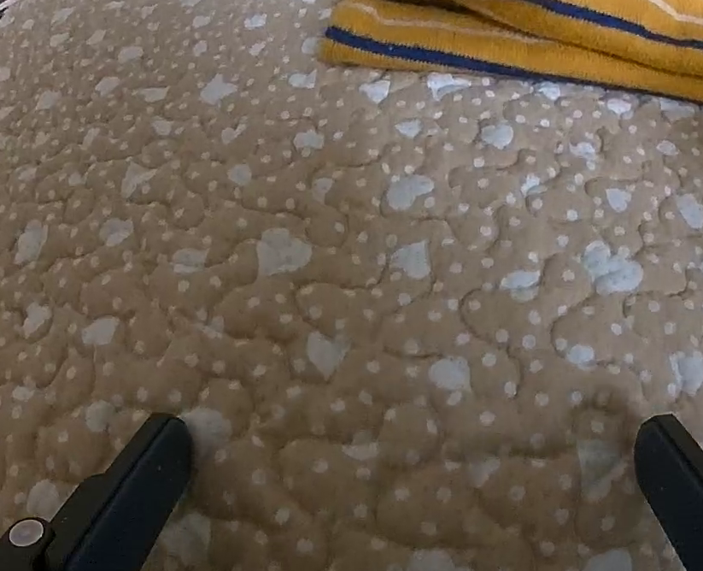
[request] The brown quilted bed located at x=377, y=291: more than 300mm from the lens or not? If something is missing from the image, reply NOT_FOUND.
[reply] Nope
